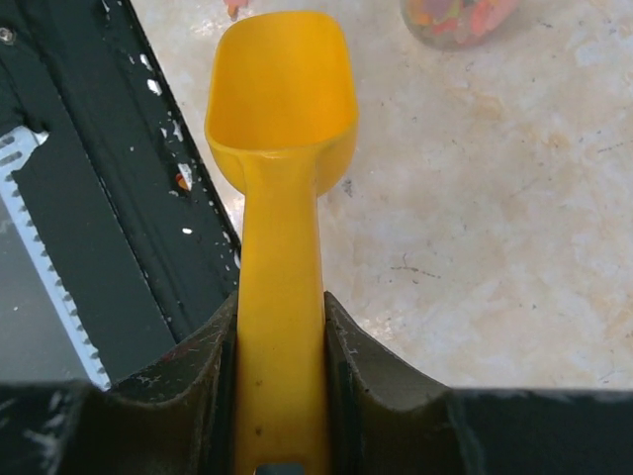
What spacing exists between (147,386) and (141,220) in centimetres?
22.7

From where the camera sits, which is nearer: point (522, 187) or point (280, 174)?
point (280, 174)

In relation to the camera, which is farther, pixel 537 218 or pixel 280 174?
pixel 537 218

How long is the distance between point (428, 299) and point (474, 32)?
162mm

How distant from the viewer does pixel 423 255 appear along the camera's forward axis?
27.9cm

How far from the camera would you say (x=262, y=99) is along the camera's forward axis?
192 mm

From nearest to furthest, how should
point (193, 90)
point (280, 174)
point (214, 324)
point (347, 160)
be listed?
point (214, 324)
point (280, 174)
point (347, 160)
point (193, 90)

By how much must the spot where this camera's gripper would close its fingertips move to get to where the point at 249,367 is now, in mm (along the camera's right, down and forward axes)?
(-5, 9, -49)

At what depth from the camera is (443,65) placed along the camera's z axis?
0.890 feet

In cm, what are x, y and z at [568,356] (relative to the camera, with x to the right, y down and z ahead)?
(16.3, 7.8, 28.3)

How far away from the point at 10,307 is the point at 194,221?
0.140 metres

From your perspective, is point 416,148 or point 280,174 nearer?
point 280,174

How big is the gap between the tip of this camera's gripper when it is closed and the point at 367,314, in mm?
144

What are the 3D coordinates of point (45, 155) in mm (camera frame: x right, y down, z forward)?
(-177, -53, 271)

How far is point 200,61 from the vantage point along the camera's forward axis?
27.2 cm

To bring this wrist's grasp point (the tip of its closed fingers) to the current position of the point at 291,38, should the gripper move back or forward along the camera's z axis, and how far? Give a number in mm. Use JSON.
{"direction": "forward", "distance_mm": 52}

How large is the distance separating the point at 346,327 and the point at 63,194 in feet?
0.796

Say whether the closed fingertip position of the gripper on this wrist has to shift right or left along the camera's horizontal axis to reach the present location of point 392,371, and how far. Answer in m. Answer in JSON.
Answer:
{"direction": "right", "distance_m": 0.025}

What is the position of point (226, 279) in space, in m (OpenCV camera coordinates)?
(-0.060, 0.028, 0.280)

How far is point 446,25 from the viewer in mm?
245

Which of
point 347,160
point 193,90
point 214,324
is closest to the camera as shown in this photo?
point 214,324

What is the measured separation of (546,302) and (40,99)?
1.161 ft

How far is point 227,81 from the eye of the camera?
0.184 m

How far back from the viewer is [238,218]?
0.911 feet

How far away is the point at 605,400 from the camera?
35mm

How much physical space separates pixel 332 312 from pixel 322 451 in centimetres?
3.9

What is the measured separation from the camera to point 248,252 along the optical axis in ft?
0.379
